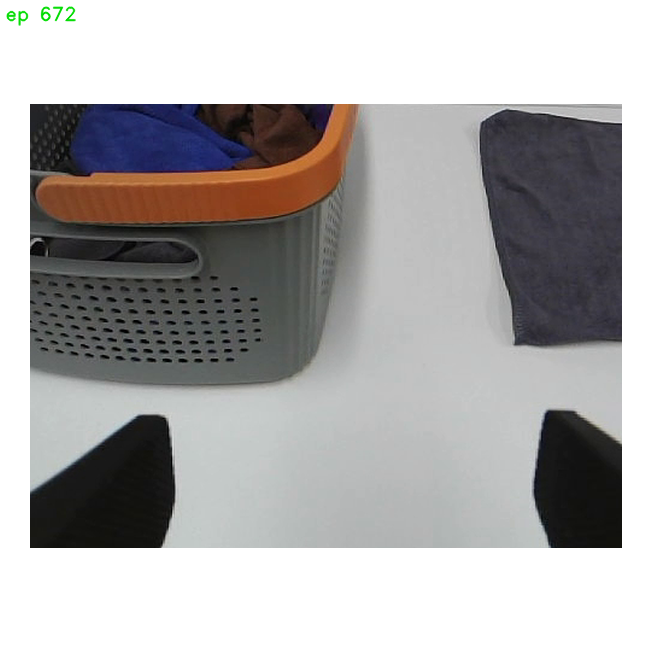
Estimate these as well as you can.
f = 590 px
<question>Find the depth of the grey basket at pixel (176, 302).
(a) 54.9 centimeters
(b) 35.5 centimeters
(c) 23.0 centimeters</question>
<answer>b</answer>
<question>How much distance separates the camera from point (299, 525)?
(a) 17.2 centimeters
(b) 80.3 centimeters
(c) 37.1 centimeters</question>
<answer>c</answer>
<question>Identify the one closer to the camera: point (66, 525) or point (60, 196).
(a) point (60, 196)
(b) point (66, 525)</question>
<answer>b</answer>
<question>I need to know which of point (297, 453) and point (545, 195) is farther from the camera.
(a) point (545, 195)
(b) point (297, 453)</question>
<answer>a</answer>
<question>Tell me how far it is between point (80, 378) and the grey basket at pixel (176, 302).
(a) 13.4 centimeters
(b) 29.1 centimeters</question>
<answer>a</answer>
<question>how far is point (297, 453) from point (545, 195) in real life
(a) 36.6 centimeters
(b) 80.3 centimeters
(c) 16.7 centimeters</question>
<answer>a</answer>
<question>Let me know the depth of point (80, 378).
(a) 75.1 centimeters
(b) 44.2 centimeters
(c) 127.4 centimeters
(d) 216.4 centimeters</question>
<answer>b</answer>
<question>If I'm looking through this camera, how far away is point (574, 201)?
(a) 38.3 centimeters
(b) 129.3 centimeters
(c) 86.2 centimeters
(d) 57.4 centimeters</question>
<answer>d</answer>
